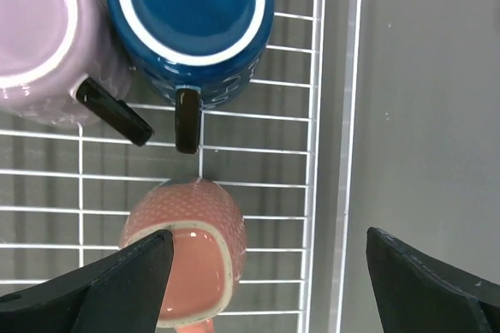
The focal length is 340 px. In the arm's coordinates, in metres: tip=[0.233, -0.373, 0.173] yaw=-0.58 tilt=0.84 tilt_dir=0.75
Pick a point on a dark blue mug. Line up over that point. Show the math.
Dark blue mug: pixel (197, 39)
Spot straight below the gripper: (227, 204)
Offset right in the image ≈ -0.028 m
Offset up in the image ≈ 0.094 m
Image right, in the arm's axes = (cos(yaw), sin(yaw)) = (cos(-0.58), sin(-0.58)) = (0.836, -0.548)
Image up, in the arm's axes = (-sin(yaw), cos(yaw)) = (0.548, 0.836)
Move = offset right * image right + offset up * image up = -0.028 * (0.836, -0.548) + 0.094 * (0.548, 0.836) = (0.028, 0.094) m
Goal = tip + move = (0.233, -0.373) + (0.028, 0.094) = (0.261, -0.279) m
Length of the move = sqrt(0.028^2 + 0.094^2) = 0.098 m
Lined up already (within 0.02 m)? 0.098 >= 0.02, so no
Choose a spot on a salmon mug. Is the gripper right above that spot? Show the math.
Salmon mug: pixel (191, 302)
Spot straight below the gripper: (227, 204)
Offset right in the image ≈ -0.034 m
Offset up in the image ≈ -0.033 m
Image right, in the arm's axes = (cos(yaw), sin(yaw)) = (cos(-0.58), sin(-0.58)) = (0.836, -0.548)
Image up, in the arm's axes = (-sin(yaw), cos(yaw)) = (0.548, 0.836)
Move = offset right * image right + offset up * image up = -0.034 * (0.836, -0.548) + (-0.033) * (0.548, 0.836) = (-0.047, -0.009) m
Goal = tip + move = (0.233, -0.373) + (-0.047, -0.009) = (0.186, -0.382) m
Length of the move = sqrt((-0.047)^2 + (-0.009)^2) = 0.048 m
Lined up (within 0.02 m)? 0.048 >= 0.02, so no
